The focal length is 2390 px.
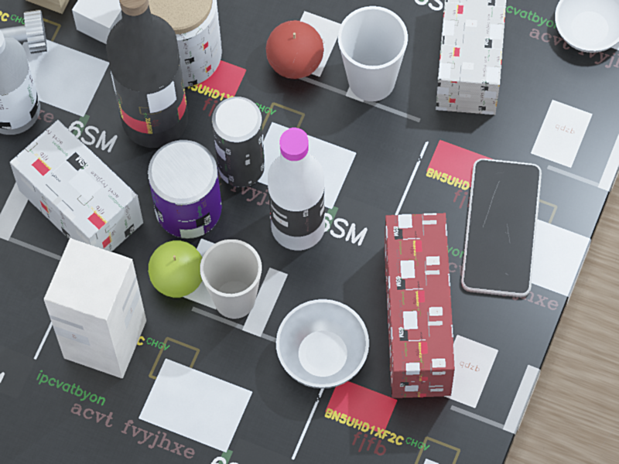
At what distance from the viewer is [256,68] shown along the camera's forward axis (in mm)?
2728

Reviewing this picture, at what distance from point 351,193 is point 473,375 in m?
0.251

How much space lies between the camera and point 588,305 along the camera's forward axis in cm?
348.0

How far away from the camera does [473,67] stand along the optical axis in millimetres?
2635

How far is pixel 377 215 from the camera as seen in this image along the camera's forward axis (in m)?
2.659

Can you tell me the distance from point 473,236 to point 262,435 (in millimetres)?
324

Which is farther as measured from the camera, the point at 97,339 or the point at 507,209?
the point at 507,209

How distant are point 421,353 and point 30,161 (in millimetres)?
478

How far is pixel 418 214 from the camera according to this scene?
2.559 m

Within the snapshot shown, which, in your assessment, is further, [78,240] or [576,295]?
[576,295]

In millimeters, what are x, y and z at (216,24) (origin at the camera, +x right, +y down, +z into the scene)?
(-103, -230, 2641)

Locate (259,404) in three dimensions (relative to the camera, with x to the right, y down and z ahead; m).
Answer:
(-0.054, 0.187, 2.579)

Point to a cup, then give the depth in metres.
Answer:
(372,51), 2.709 metres

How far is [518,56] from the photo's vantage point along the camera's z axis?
2.729 meters

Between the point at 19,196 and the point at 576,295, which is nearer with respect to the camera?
the point at 19,196

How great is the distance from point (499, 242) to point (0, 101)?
0.570m

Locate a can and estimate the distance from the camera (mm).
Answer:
(238, 141), 2553 mm

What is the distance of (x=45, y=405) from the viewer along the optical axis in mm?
2582

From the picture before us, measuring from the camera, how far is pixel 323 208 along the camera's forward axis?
101.71 inches
